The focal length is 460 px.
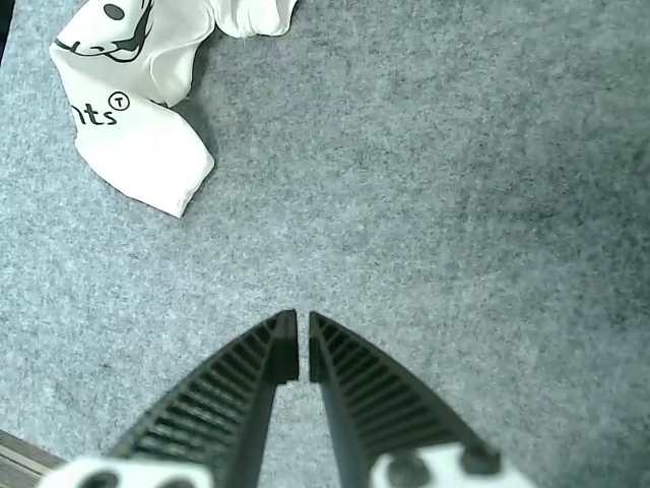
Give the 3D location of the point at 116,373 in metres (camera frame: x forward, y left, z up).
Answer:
(0.325, 0.146, -0.091)

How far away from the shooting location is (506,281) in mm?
257

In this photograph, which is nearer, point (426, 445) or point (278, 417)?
point (426, 445)

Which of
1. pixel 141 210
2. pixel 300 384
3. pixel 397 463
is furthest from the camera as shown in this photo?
pixel 141 210

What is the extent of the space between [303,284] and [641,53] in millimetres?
227

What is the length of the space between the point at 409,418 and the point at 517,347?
19.2 cm

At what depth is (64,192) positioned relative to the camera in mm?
345

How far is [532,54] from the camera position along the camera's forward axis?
0.258 meters

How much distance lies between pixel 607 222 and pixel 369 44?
17.1 cm

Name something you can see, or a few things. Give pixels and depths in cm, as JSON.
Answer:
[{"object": "white shirt", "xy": [143, 92], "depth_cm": 29.5}]

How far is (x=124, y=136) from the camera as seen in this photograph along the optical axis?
292 mm

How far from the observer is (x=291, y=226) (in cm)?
29.4

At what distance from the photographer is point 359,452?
7.9 centimetres

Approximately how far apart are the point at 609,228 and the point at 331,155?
16.1 cm

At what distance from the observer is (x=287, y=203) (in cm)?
29.5

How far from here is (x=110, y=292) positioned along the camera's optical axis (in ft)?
1.081

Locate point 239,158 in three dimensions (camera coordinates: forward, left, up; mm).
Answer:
(306, 56, 58)
